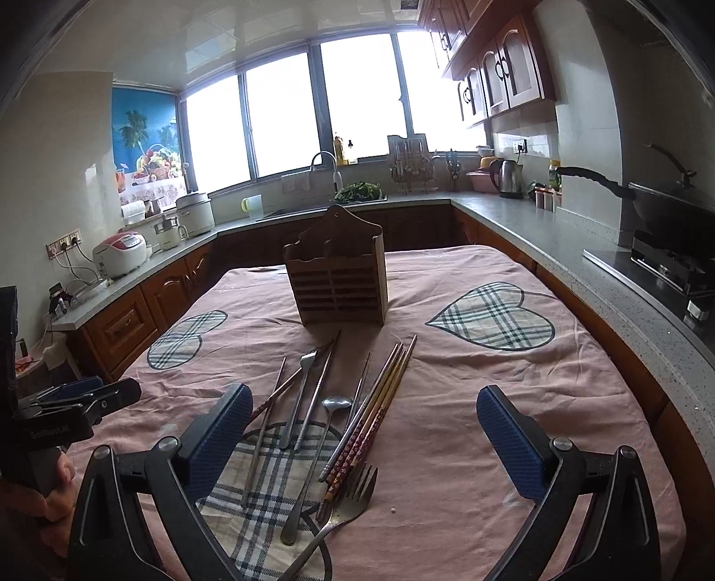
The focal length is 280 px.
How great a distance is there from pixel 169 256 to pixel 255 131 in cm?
141.8

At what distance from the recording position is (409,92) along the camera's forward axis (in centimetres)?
165.8

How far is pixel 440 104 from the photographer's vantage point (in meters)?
1.675

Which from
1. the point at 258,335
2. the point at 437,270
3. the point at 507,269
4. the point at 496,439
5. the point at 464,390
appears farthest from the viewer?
the point at 437,270

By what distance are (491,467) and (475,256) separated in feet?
1.782

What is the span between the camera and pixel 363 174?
5.944ft

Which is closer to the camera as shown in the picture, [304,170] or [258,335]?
[258,335]

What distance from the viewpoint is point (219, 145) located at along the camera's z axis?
1.917m

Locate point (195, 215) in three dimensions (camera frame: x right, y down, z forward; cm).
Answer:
(-112.8, -61.2, 152.2)

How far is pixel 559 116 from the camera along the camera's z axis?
1.985 feet

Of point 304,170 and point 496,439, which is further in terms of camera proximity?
point 304,170

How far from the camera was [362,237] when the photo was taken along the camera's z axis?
16.97 inches

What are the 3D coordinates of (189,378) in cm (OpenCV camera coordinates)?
(-26.4, 10.9, 34.7)

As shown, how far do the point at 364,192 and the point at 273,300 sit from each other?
1.243 meters

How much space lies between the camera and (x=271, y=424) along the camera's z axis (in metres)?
0.272

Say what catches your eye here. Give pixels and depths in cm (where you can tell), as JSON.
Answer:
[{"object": "stove", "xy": [670, 267]}, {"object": "spoon", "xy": [335, 404], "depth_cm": 28.8}, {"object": "slotted wooden utensil holder", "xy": [338, 277], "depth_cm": 40.8}, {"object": "sink", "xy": [298, 211]}, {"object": "kettle", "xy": [507, 178], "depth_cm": 125.6}]

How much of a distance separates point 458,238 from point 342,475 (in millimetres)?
1277

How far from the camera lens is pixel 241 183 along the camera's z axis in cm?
203.3
